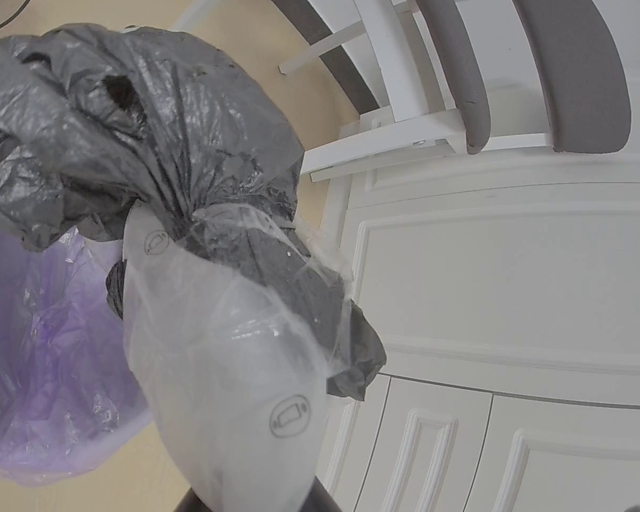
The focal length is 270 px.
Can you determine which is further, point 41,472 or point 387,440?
point 387,440

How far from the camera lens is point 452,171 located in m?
0.636

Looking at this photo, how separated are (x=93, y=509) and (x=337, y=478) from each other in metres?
0.446

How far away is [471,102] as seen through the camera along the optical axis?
23.9 cm

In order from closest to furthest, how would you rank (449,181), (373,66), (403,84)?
1. (403,84)
2. (449,181)
3. (373,66)

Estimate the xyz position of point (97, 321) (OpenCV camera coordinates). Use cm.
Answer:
(-16.0, 4.3, 15.3)

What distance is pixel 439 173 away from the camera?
2.145 feet

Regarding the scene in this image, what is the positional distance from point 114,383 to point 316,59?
3.649 feet

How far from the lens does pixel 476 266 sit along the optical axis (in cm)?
51.5

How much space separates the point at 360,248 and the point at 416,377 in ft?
1.063

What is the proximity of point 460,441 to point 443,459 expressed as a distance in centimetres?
4.0

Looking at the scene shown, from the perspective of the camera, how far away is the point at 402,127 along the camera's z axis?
0.973 feet

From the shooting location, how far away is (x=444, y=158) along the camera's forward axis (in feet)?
2.183

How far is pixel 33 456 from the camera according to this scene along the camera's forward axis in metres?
0.072

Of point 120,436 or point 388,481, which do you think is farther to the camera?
point 388,481

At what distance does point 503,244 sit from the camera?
0.506 metres

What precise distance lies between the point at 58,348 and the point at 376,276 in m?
0.580

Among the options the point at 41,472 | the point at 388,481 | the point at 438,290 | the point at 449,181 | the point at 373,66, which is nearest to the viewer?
the point at 41,472

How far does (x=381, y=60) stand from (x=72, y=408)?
42.5 cm

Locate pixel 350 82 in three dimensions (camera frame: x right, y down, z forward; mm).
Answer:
(140, -664, 1006)

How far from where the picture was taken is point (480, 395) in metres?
0.402

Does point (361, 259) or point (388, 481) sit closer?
point (388, 481)

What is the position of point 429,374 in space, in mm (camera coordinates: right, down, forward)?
(205, 202, 465)
